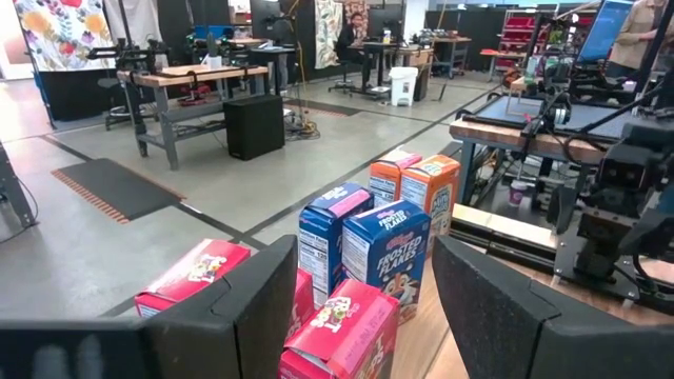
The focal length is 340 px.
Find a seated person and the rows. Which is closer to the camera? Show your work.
Seated person: at (353, 33), depth ≈ 588.4 cm
Rows: at (363, 253), depth ≈ 28.6 cm
Compare the depths: 28.6 < 588.4
Answer: rows
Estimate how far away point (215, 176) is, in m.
3.201
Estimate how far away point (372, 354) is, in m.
0.194
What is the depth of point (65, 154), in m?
3.608
